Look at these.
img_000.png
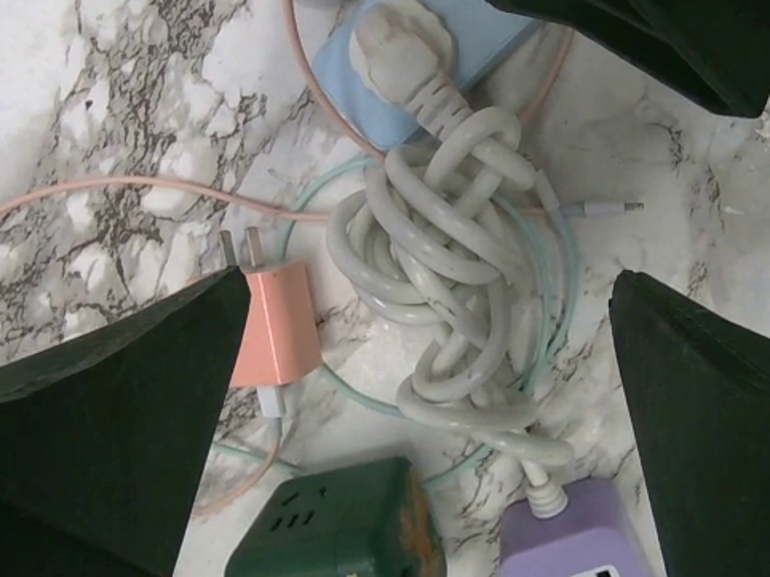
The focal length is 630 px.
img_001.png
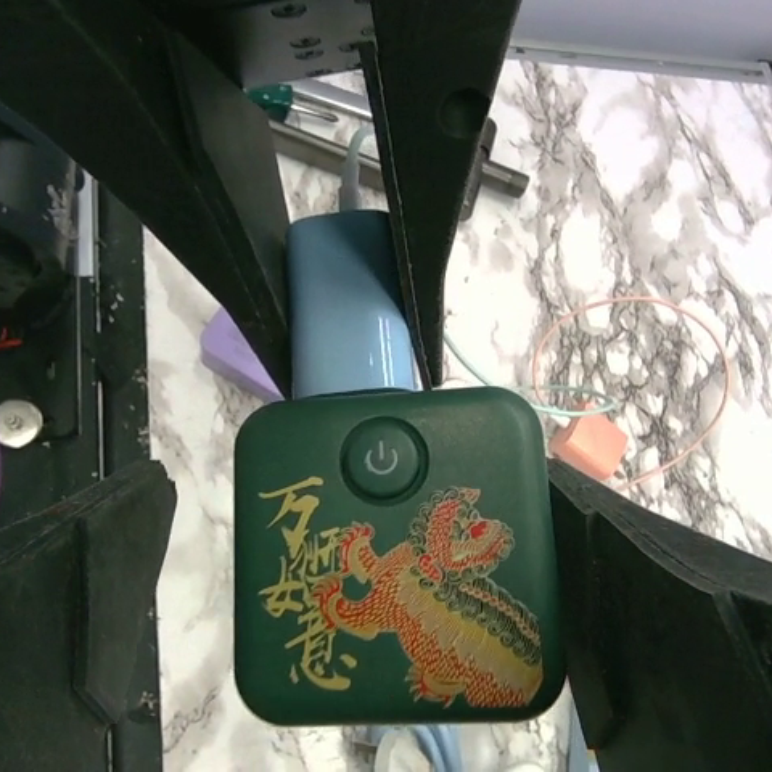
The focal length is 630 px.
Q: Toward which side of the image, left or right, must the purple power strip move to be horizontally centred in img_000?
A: left
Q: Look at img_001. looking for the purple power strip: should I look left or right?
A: left
